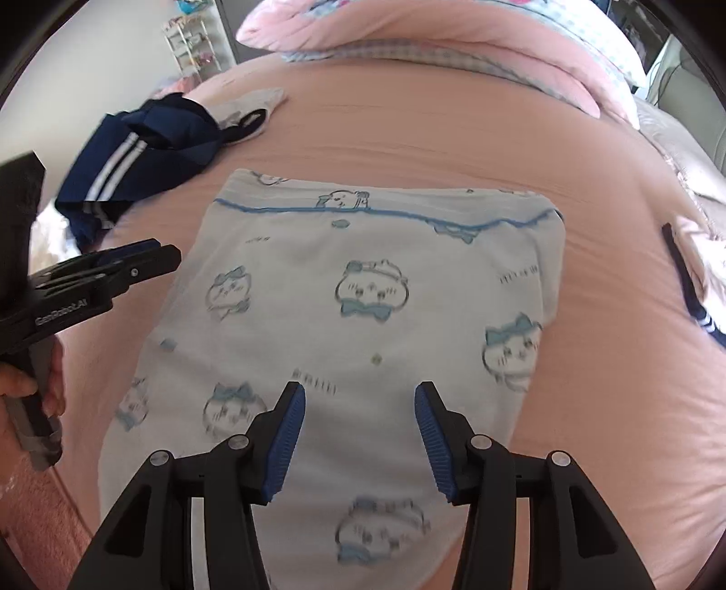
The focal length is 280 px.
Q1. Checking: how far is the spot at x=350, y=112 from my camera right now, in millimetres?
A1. 294 millimeters

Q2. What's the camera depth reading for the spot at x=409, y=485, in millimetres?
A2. 110 millimeters

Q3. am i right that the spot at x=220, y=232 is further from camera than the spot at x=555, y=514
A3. yes

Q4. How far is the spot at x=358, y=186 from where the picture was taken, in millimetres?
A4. 206 millimeters

